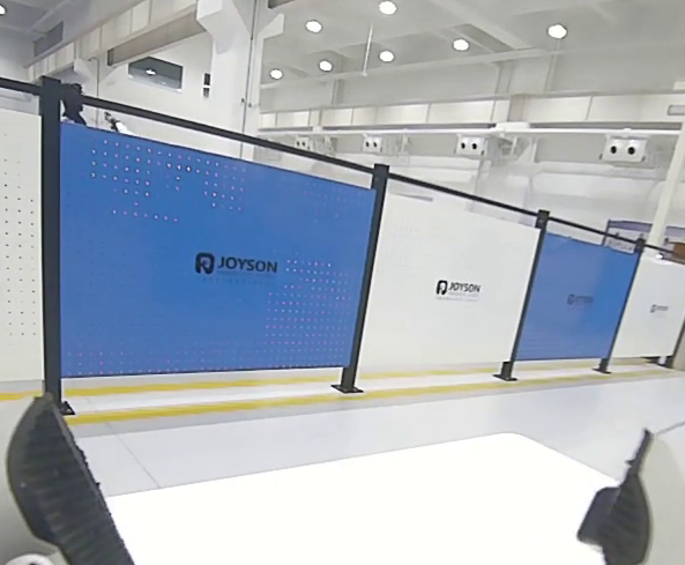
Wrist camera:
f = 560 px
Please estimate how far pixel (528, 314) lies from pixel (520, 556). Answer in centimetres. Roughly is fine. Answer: About 352 centimetres.
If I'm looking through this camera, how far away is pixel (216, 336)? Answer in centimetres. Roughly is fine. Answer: Pixel (216, 336) sits about 250 centimetres away.
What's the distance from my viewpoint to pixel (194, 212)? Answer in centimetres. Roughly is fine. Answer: 234 centimetres or so.
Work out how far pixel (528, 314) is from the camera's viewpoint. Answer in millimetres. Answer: It's 3868 millimetres away.
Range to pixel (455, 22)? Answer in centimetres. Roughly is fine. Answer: Its depth is about 721 centimetres.
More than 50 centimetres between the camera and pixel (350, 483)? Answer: yes
